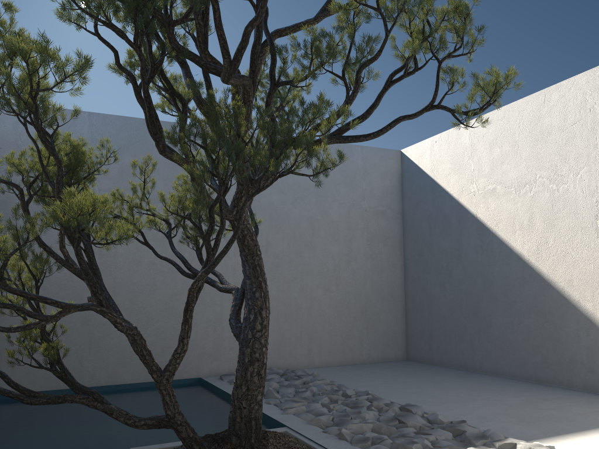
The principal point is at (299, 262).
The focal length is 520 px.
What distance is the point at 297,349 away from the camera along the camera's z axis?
6.05 metres

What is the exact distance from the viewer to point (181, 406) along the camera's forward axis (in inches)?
171

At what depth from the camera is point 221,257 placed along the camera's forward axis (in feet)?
7.35

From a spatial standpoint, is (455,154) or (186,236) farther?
(455,154)

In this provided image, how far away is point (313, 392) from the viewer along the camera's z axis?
15.0 feet

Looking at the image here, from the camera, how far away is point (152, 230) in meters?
5.43

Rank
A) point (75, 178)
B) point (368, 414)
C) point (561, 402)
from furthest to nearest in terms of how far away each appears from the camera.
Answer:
point (561, 402)
point (368, 414)
point (75, 178)

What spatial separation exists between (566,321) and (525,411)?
1.25 meters

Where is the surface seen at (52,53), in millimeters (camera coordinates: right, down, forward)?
(-820, -692, 1717)

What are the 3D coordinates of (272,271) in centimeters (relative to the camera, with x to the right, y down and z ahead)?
(-31, 11, 597)

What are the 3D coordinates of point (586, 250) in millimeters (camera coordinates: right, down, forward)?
(2460, -99, 4437)

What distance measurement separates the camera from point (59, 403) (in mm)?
2458

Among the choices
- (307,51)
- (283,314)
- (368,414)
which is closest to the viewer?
(307,51)

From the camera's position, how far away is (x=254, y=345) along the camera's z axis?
2.65 meters

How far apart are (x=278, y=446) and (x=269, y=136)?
162cm

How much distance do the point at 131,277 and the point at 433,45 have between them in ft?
13.0

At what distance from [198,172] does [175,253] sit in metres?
1.16

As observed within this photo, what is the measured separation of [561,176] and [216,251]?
3.68 meters

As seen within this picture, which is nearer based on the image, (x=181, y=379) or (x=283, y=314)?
(x=181, y=379)

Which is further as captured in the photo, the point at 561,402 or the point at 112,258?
the point at 112,258

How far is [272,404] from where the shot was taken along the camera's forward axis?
413cm

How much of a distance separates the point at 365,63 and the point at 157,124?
93 centimetres

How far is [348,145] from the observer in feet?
21.4
